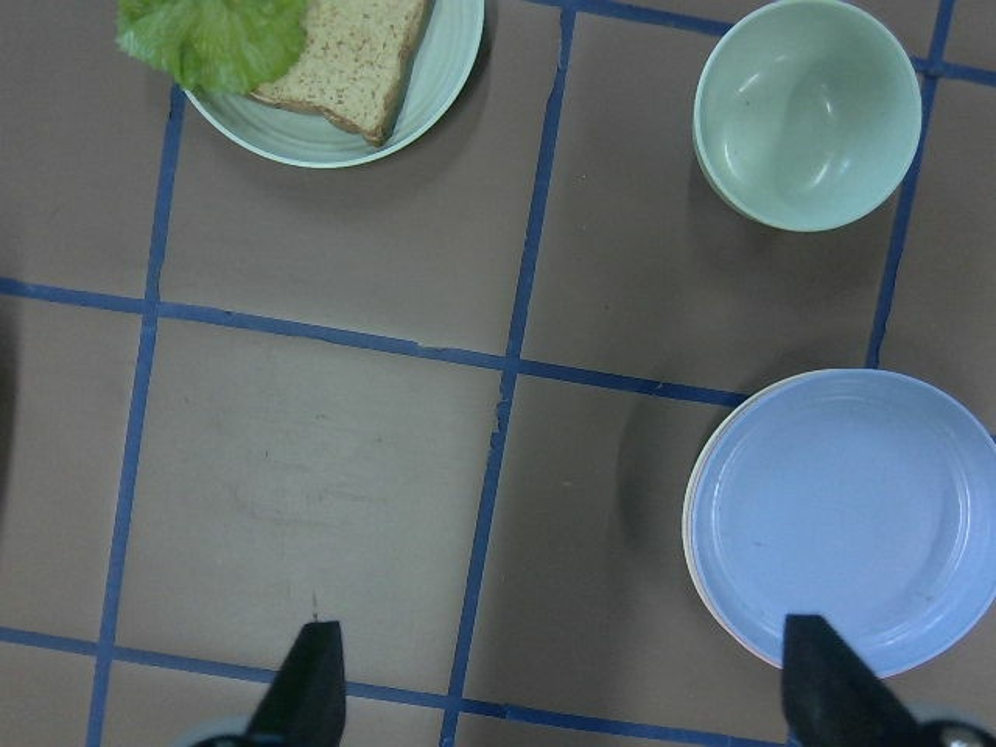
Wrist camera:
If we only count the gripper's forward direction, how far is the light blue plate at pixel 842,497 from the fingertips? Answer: ~32.8 centimeters
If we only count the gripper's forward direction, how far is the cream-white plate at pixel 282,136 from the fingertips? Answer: ~32.4 centimeters
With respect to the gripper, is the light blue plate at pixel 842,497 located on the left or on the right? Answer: right
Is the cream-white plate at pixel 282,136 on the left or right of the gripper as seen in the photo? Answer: left
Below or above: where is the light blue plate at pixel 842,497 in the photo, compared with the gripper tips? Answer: above
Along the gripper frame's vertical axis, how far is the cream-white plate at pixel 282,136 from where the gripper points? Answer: up by 17.6 centimeters
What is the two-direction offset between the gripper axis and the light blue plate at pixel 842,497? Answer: right by 21.7 centimeters, down by 6.2 centimeters
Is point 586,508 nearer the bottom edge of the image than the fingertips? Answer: no
